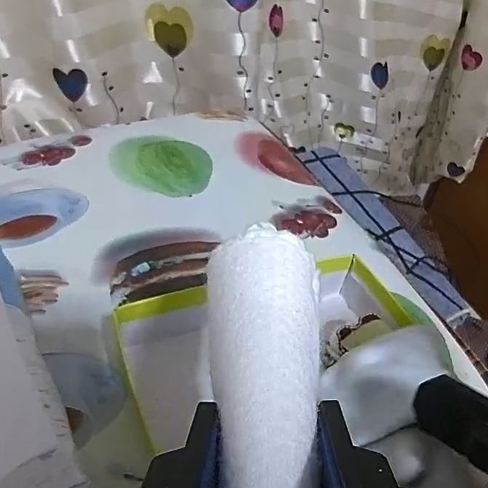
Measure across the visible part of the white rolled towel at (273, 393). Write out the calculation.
Real span: about 2.7 cm
Opposite edges: (213, 395), (318, 393)
Span in the image = sqrt((318 - 213)^2 + (395 - 393)^2) = 105 px
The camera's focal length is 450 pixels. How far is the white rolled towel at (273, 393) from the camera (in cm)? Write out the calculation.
Depth = focal length * real span / span in the image = 450 * 2.7 / 105 = 11.6 cm
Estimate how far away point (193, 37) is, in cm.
49.0
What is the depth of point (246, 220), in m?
0.33
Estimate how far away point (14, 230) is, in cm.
28.7
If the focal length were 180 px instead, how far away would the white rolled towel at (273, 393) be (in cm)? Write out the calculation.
Depth = focal length * real span / span in the image = 180 * 2.7 / 105 = 4.6 cm
